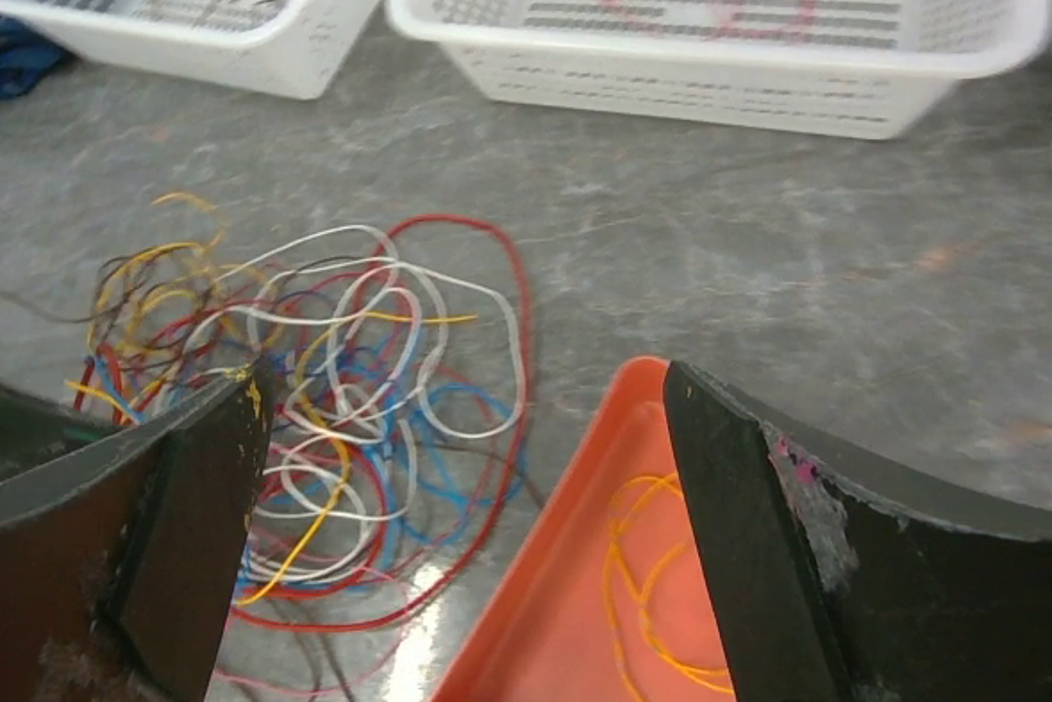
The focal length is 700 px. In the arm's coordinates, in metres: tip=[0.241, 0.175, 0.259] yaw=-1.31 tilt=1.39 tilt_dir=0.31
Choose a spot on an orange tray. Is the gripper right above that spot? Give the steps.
Orange tray: at (538, 649)
Where the gripper would land: (599, 552)
Gap right in the picture ≈ -0.034 m
Gap up in the picture ≈ -0.043 m
Picture right, in the arm's axes = (cos(yaw), sin(yaw)) = (cos(-1.31), sin(-1.31)) = (0.258, -0.966)
Picture up, in the arm's axes = (-sin(yaw), cos(yaw)) = (0.966, 0.258)
Move = gap right × picture right + gap up × picture up = -0.034 × (0.258, -0.966) + (-0.043) × (0.966, 0.258) = (-0.050, 0.022) m
Goal = tip + move = (0.241, 0.175) + (-0.050, 0.022) = (0.191, 0.197) m
Distance to move = √((-0.050)² + 0.022²) = 0.055 m
Lined up (within 0.02 m)? 0.055 ≥ 0.02, so no
